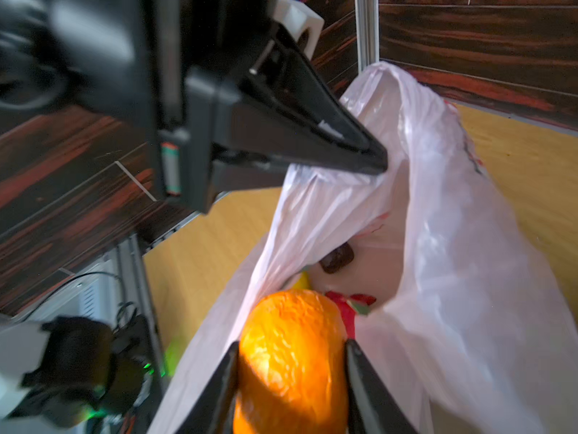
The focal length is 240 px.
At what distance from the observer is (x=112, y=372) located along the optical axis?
298 millimetres

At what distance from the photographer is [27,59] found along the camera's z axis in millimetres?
81

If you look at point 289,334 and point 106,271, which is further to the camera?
point 106,271

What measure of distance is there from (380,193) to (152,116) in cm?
10.3

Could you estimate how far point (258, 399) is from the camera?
0.228ft

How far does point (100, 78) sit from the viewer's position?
8.3 cm

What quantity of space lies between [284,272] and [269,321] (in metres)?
0.03

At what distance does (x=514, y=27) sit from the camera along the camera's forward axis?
39.0 centimetres

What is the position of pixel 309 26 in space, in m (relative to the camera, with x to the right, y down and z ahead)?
(0.013, -0.118, 0.159)

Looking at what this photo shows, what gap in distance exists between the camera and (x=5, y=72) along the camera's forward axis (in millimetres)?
85

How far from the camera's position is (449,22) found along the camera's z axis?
46.2 centimetres

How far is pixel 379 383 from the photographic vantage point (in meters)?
0.06

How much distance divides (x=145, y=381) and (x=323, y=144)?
40.0 cm

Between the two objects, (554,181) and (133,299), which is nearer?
(554,181)

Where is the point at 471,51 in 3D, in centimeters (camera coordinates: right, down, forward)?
(35.2, -29.8, 45.9)

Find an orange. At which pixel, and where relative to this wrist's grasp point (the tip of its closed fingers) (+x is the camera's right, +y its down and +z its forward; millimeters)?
[289, 368], offset (0, -8, -24)

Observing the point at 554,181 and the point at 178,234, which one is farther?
the point at 178,234

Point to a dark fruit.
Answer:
[336, 259]

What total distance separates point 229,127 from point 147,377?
15.51 inches
